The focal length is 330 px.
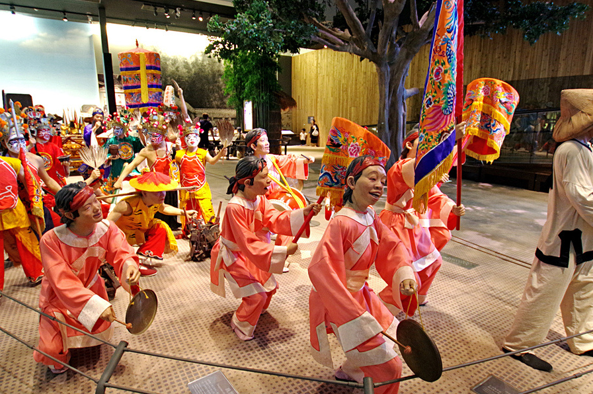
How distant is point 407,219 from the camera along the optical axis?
260cm

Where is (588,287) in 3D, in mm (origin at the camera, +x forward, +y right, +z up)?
(2274, 1908, -587)

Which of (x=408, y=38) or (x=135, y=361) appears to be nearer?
(x=135, y=361)

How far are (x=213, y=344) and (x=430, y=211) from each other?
2022 millimetres

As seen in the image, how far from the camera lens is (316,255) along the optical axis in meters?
1.68

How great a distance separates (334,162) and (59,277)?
188 centimetres

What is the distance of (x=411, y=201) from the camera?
2.18 meters

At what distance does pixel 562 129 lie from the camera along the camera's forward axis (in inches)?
83.8

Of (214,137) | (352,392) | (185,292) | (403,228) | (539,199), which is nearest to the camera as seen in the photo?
(352,392)

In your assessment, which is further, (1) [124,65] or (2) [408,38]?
(2) [408,38]

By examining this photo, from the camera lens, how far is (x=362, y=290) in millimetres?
1889

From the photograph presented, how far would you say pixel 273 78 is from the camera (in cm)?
1114

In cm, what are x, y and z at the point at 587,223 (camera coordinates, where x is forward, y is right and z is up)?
(214, 181, -16)

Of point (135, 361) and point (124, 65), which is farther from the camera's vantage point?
point (124, 65)

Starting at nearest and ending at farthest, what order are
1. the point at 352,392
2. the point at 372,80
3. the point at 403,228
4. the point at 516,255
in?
the point at 352,392, the point at 403,228, the point at 516,255, the point at 372,80

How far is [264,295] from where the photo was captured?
96.0 inches

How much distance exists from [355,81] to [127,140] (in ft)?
35.5

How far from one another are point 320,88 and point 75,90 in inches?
386

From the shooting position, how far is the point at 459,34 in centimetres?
186

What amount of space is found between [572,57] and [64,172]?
11.8 m

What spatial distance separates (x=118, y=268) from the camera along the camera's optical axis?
205 cm

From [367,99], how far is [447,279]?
10926mm

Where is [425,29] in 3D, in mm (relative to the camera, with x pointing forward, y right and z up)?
(6964, 2757, 3613)
